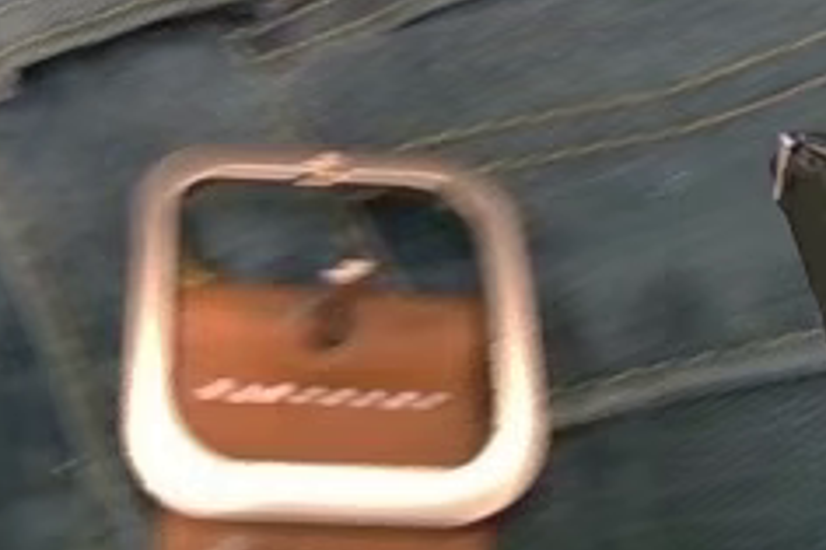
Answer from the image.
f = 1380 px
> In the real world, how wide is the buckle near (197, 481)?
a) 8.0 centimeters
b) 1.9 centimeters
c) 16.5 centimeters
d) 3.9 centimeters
d)
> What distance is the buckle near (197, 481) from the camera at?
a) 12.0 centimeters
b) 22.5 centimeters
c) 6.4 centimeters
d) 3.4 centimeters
a)
